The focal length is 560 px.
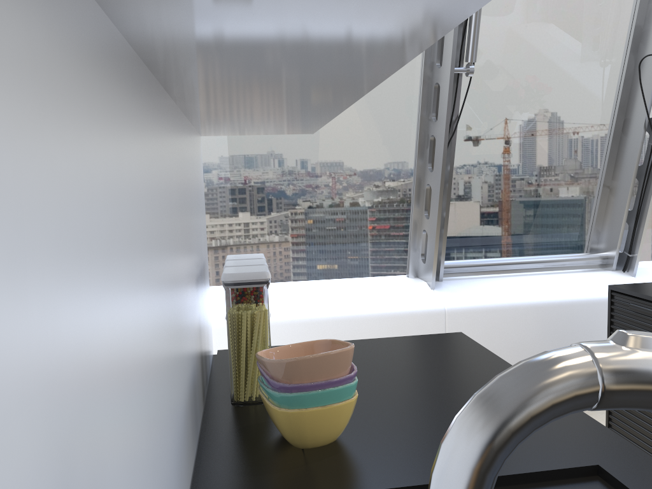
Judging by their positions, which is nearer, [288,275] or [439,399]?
[439,399]

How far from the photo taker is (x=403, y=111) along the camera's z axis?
10.9 feet

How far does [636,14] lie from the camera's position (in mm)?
3304

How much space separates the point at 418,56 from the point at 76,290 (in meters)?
3.13

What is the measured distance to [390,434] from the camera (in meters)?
1.14

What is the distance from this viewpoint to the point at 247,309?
50.7 inches

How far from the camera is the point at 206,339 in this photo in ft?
4.99

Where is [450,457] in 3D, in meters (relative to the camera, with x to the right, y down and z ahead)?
(0.06, 0.10, 0.27)

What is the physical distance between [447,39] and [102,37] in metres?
2.79

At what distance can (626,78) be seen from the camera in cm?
344

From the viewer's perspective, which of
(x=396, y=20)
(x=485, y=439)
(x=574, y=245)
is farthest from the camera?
(x=574, y=245)

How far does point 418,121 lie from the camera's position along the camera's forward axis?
11.0ft

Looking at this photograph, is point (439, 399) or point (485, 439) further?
point (439, 399)

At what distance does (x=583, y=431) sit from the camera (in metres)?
1.12

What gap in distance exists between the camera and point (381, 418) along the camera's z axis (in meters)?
1.22

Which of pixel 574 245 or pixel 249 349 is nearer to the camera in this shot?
pixel 249 349

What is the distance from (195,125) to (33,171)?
113 cm

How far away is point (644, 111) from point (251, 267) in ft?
9.83

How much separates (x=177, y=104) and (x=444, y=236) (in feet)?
8.52

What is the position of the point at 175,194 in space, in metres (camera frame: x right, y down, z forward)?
(-0.26, -0.09, 0.97)

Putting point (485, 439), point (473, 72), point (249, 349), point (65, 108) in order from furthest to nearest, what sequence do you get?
point (473, 72), point (249, 349), point (65, 108), point (485, 439)

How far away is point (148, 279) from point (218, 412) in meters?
0.71

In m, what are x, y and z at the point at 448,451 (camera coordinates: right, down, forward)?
(0.06, 0.10, 0.28)
